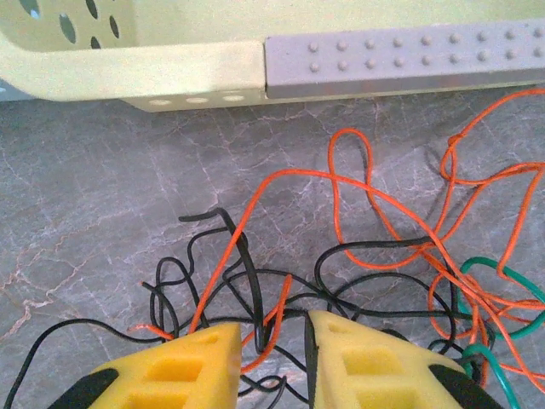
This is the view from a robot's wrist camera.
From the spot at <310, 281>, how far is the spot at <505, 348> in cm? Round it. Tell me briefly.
The distance is about 10 cm.
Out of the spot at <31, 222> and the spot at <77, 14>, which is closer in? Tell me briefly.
The spot at <77, 14>, it seems.
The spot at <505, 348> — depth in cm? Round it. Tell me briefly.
Maybe 16 cm.
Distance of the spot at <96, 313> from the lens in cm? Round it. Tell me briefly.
Maybe 16 cm.
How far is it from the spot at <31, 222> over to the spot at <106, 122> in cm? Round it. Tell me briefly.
Looks like 6 cm.
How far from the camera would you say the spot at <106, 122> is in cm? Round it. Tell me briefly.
I'd say 16 cm.
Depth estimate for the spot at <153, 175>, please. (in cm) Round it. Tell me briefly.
Looks like 16 cm.
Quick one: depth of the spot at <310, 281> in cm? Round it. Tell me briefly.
16 cm or so.
